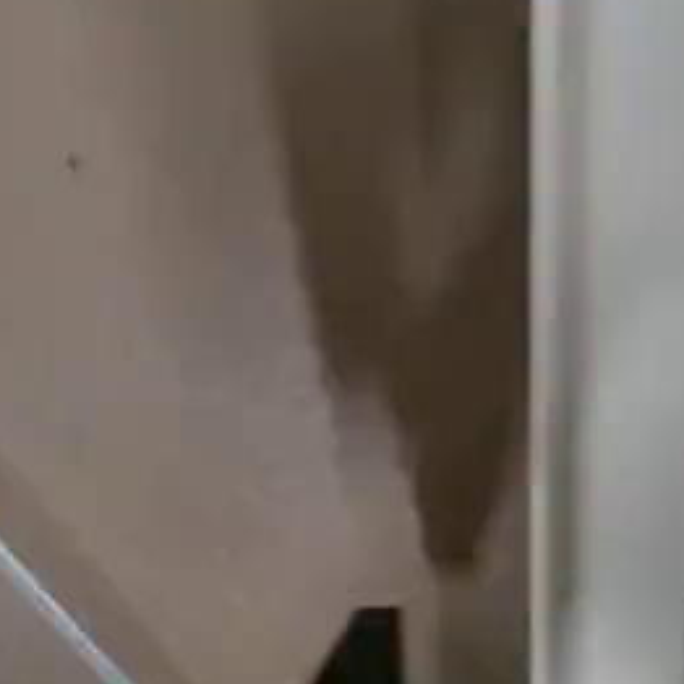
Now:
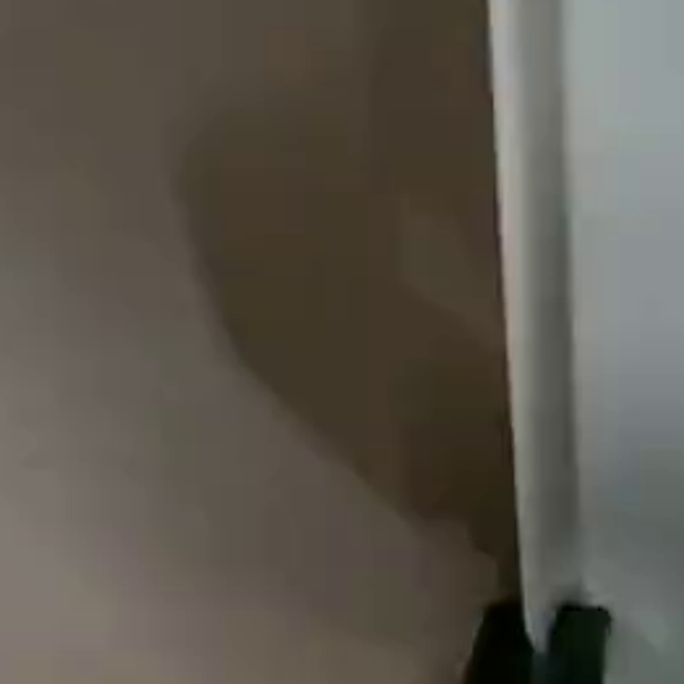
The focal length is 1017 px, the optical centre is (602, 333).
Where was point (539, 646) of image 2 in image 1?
on the gripper
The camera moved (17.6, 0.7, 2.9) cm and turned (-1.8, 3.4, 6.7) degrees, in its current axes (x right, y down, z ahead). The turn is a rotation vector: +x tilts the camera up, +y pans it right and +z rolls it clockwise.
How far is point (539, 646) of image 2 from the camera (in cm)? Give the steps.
Match in image 1: it moves with the camera, so can't triangulate
Estimated depth ≈ 14.7 cm
